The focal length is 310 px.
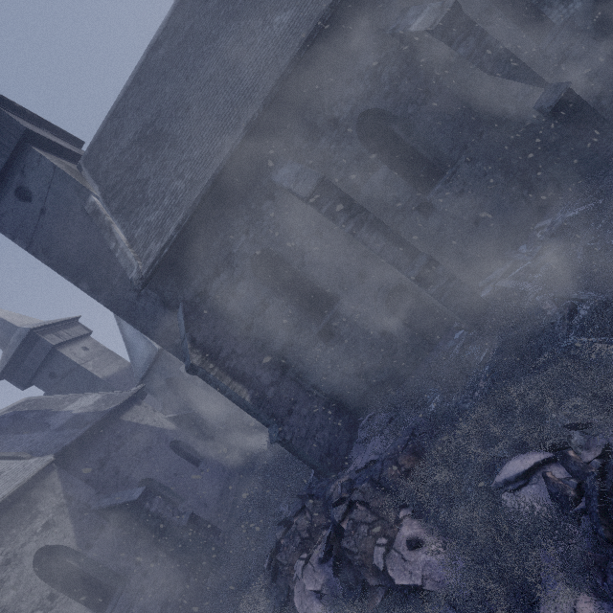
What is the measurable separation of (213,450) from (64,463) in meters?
7.13

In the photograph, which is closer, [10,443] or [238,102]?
[238,102]

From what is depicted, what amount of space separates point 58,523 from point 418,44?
54.2 feet

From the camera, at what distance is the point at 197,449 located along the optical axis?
54.0ft

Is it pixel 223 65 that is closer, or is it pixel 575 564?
pixel 575 564

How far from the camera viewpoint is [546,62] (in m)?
7.38

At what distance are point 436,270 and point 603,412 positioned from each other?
3.65 metres

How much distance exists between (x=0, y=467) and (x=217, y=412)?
31.0 ft

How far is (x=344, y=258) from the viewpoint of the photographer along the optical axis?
26.5ft

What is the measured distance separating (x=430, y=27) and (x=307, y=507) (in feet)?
35.9

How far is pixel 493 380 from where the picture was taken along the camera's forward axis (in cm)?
551

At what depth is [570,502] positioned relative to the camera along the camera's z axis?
132 inches

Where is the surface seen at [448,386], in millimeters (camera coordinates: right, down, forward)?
(2915, 1639, 6281)

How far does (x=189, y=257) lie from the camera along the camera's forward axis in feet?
26.5

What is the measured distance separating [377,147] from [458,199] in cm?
247

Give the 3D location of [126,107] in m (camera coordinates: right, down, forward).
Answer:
(-6.34, -7.01, 10.81)

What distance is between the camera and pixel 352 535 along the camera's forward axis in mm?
5309

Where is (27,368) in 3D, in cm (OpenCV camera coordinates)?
(-1796, 397, 1972)

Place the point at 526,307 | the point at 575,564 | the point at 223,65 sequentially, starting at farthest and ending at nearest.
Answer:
the point at 223,65 > the point at 526,307 > the point at 575,564

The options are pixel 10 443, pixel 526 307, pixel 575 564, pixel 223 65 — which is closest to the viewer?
pixel 575 564

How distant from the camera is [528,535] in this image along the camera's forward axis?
3576 millimetres

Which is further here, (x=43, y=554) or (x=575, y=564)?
(x=43, y=554)

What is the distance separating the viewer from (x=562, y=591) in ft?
9.71
